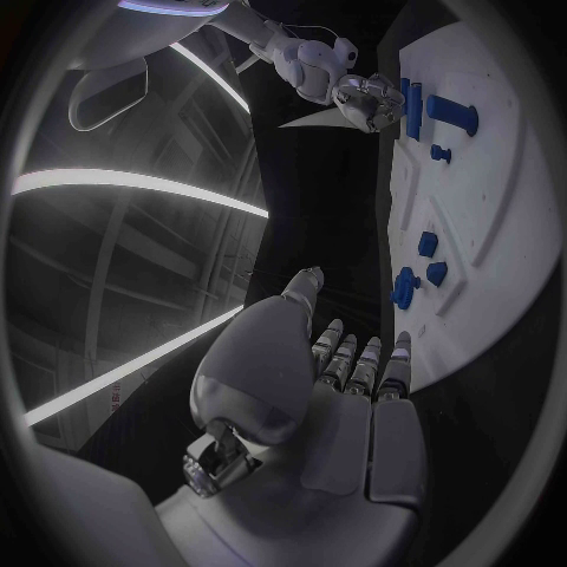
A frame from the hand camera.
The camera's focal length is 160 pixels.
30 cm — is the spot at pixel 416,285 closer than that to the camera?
Yes.
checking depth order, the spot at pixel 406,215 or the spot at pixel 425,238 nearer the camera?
The spot at pixel 425,238.
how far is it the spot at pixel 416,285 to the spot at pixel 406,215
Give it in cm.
11.1 cm.
